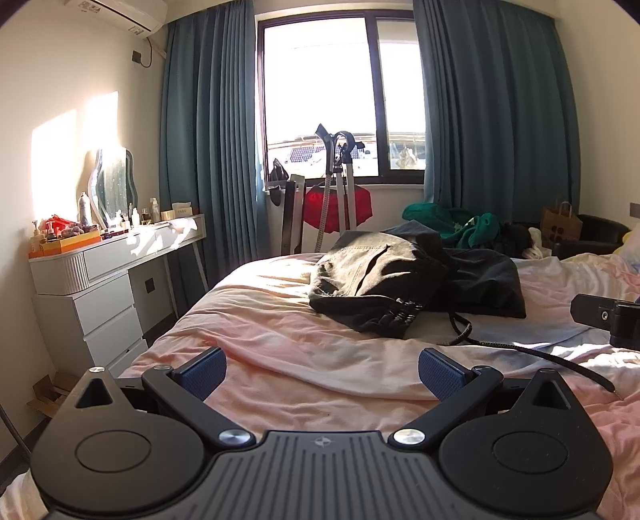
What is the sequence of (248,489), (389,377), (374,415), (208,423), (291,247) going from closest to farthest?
1. (248,489)
2. (208,423)
3. (374,415)
4. (389,377)
5. (291,247)

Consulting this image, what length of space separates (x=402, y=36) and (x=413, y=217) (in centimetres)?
147.4

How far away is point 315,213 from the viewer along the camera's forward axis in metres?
1.57

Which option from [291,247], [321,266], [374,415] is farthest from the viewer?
[291,247]

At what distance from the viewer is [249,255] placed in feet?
6.63

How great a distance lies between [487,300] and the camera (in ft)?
1.74

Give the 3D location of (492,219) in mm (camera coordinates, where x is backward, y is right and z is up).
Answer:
(-1414, 915, 318)

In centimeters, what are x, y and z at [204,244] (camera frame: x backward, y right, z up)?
(-202.7, -85.7, 24.7)

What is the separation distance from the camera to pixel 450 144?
167.4 centimetres

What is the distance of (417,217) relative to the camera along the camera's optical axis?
1.70 metres

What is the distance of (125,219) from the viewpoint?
4.960 ft

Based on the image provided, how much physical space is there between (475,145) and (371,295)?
5.609 feet

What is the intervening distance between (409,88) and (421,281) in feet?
6.26

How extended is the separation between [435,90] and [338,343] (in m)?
1.85

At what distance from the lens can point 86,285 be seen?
2.977ft

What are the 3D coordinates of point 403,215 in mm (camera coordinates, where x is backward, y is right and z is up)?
(-1759, 491, 386)

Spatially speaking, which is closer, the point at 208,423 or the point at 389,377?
the point at 208,423

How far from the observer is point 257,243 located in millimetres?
1990

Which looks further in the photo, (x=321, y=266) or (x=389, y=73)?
(x=389, y=73)

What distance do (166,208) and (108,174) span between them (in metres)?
0.66

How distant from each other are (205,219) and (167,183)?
43.9 cm

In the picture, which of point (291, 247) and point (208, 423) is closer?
point (208, 423)

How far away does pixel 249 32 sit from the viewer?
1587 millimetres
